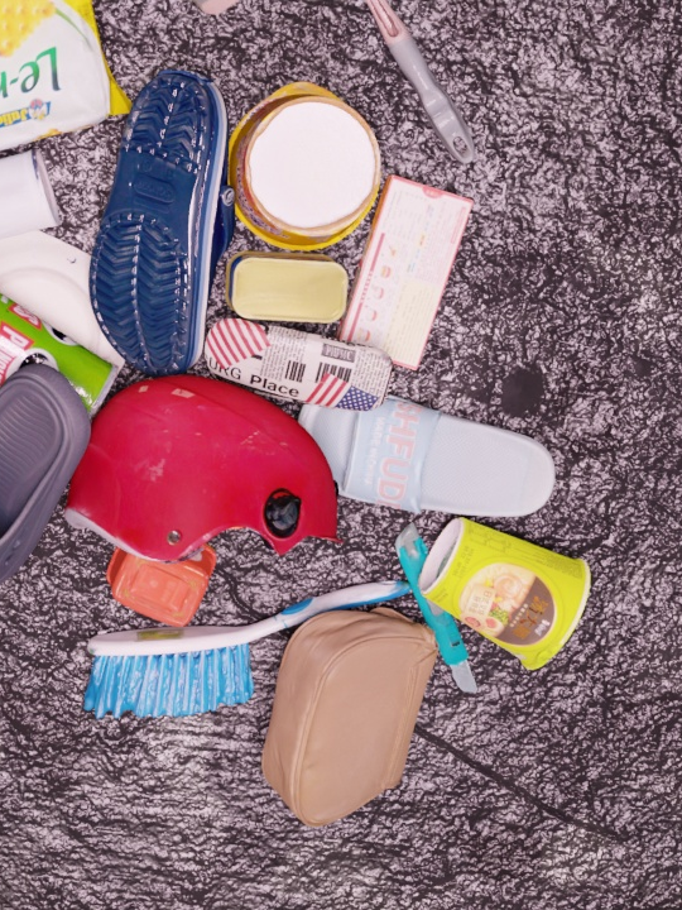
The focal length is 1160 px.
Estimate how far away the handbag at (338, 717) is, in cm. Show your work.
Opposite edges: (375, 607), (313, 826)
Real size across the view ~ 20.8 cm
Size in pixels = sqrt((375 - 313)**2 + (826 - 607)**2) = 228 px
Distance from the camera = focal length * real size / size in pixels = 1160 * 20.8 / 228 = 105.8 cm
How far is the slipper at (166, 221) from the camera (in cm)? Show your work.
Opposite edges: (204, 76), (131, 366)
Real size across the view ~ 25.4 cm
Size in pixels = sqrt((204 - 131)**2 + (366 - 76)**2) = 299 px
Distance from the camera = focal length * real size / size in pixels = 1160 * 25.4 / 299 = 98.5 cm
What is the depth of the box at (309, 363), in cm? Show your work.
Opposite edges: (204, 344), (387, 386)
Real size across the view ~ 16.1 cm
Size in pixels = sqrt((387 - 204)**2 + (386 - 344)**2) = 188 px
Distance from the camera = focal length * real size / size in pixels = 1160 * 16.1 / 188 = 99.3 cm
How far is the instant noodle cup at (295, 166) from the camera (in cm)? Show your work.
Opposite edges: (304, 82), (304, 251)
Real size across the view ~ 14.1 cm
Size in pixels = 251 - 82 = 169 px
Distance from the camera = focal length * real size / size in pixels = 1160 * 14.1 / 169 = 96.8 cm
